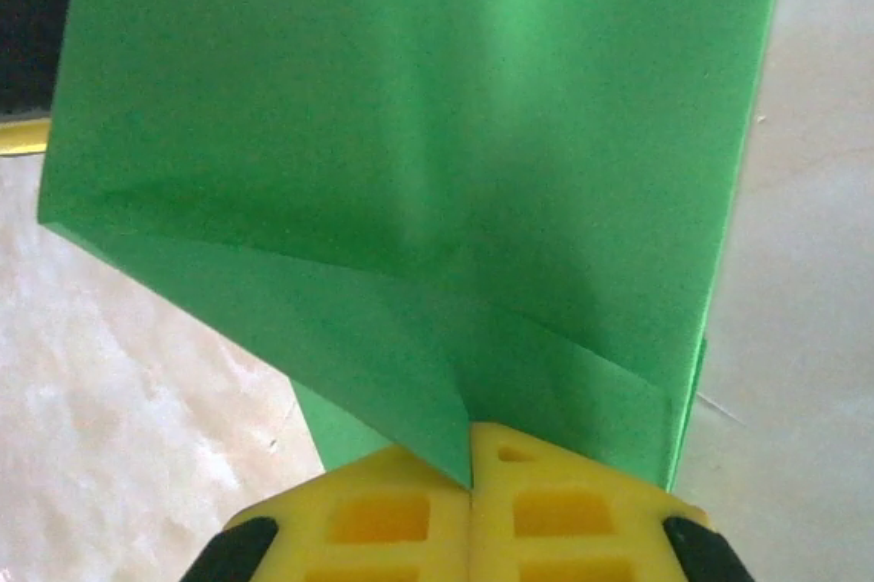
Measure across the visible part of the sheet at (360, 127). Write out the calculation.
Actual span ≈ 7.8 cm
Opposite edges: (60, 80), (732, 187)
Apparent span = √((732 - 60)² + (187 - 80)²) = 680 px
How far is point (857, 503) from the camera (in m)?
0.07
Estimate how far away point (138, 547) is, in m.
0.15
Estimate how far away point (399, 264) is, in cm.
9.3
